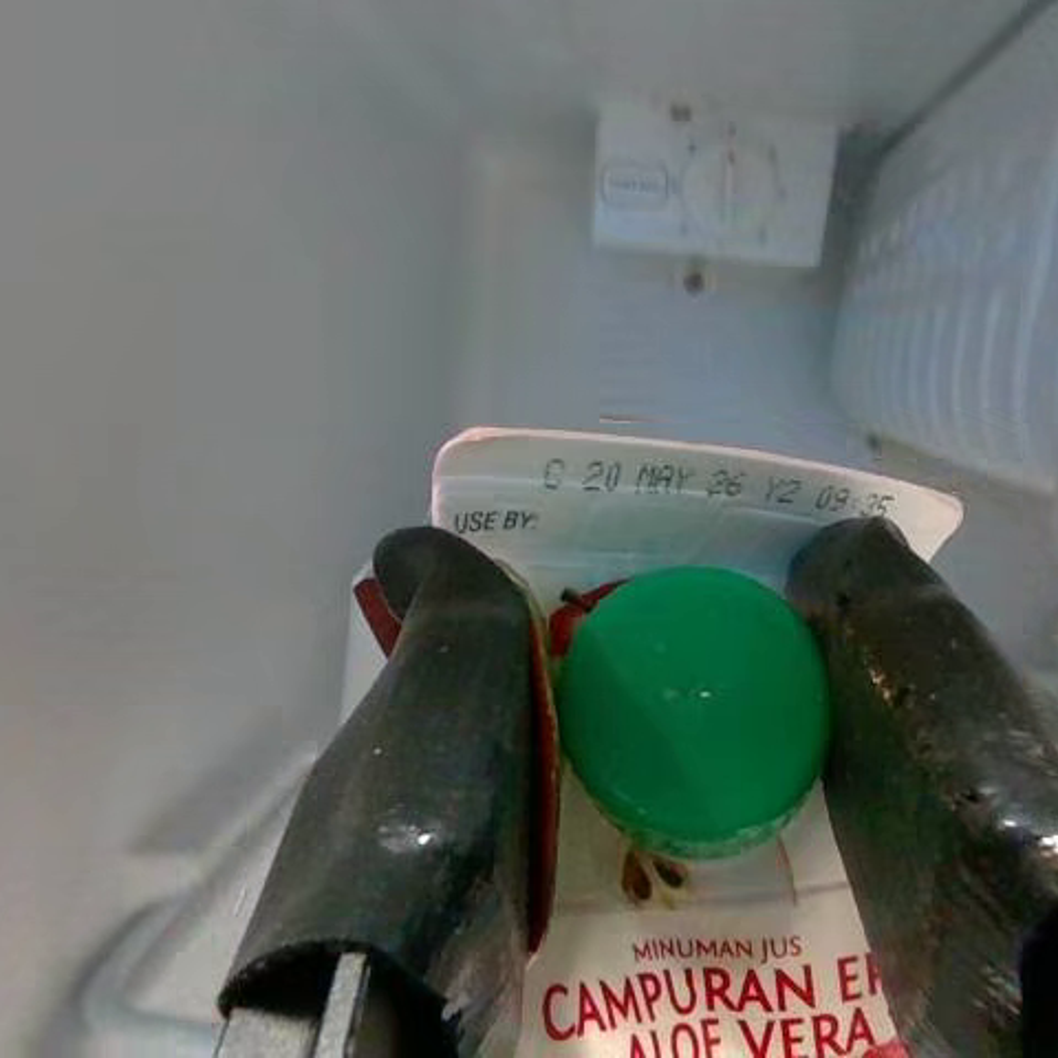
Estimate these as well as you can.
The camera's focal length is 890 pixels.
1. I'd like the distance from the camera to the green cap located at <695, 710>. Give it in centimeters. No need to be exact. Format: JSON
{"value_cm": 8}
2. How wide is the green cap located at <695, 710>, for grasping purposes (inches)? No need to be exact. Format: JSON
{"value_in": 1}
